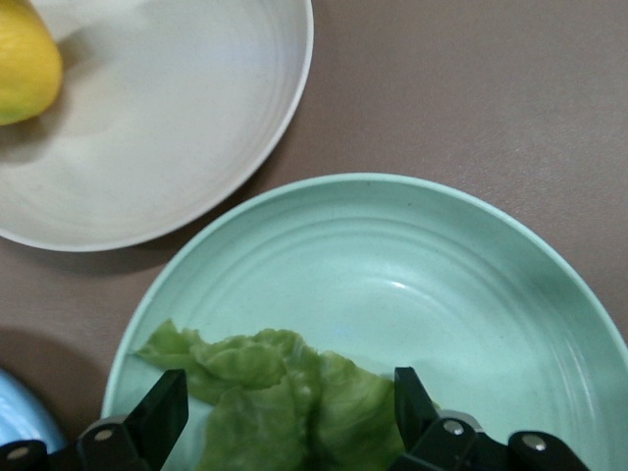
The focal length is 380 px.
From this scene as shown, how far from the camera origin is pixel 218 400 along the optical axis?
14.9 cm

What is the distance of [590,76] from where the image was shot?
0.590 ft

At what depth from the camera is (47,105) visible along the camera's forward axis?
0.601ft

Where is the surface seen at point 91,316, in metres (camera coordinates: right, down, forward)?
(-0.104, 0.037, 0.175)

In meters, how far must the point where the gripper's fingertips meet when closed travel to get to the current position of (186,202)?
0.09

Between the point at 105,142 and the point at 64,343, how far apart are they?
0.323 ft

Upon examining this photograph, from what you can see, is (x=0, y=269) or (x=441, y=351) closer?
(x=441, y=351)

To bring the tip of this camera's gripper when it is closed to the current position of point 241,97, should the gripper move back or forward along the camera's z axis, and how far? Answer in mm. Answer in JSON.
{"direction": "forward", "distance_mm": 23}

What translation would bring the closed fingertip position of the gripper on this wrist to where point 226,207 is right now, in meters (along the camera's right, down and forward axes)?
(-0.032, -0.074, 0.017)

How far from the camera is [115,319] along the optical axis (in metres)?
0.17

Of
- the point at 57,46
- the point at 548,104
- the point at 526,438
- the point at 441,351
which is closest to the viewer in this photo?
the point at 526,438

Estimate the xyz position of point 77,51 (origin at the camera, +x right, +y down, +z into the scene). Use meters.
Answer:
(-0.128, -0.099, 0.200)

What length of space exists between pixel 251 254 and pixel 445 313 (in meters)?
0.09

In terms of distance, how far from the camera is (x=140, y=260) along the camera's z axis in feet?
0.58

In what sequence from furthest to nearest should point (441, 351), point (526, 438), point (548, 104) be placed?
1. point (548, 104)
2. point (441, 351)
3. point (526, 438)

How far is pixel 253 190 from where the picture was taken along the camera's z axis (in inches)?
7.07

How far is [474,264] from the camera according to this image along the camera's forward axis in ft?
0.51

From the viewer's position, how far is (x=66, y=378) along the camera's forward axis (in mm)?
171

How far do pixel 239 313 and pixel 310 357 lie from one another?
3.5cm

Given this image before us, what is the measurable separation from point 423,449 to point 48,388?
168 millimetres

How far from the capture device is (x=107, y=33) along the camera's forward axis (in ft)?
0.66

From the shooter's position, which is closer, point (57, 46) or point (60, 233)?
point (60, 233)

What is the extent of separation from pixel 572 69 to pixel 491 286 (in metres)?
0.12

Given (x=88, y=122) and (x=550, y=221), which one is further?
(x=88, y=122)

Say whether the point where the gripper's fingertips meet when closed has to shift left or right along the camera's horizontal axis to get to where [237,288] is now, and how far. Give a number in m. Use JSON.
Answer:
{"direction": "left", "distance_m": 0.022}

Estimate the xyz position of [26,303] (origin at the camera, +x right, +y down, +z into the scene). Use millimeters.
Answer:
(-138, 32, 179)

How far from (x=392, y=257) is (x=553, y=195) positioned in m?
0.08
